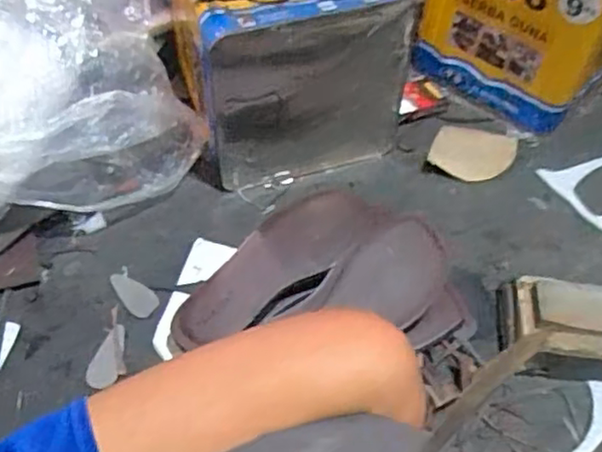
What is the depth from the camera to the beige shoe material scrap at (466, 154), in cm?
86.1
